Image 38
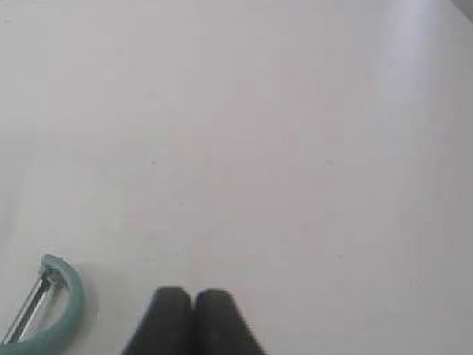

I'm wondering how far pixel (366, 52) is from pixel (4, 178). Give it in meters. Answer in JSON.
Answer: {"value_m": 0.301}
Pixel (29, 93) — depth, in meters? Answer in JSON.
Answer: {"value_m": 0.513}
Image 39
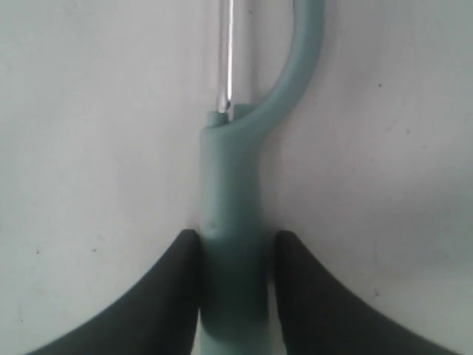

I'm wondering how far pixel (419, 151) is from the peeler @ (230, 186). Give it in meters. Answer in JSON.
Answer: {"value_m": 0.059}
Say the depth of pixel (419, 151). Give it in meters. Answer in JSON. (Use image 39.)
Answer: {"value_m": 0.112}
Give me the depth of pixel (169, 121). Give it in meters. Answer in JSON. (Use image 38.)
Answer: {"value_m": 0.475}
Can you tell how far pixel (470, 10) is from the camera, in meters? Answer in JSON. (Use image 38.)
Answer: {"value_m": 0.648}
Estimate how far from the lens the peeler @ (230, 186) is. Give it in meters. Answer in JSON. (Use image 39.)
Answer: {"value_m": 0.102}
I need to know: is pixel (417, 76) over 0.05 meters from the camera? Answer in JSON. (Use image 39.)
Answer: {"value": true}
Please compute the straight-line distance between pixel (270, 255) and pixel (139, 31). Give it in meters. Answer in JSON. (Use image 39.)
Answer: {"value_m": 0.079}
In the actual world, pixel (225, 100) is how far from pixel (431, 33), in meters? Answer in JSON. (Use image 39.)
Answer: {"value_m": 0.061}
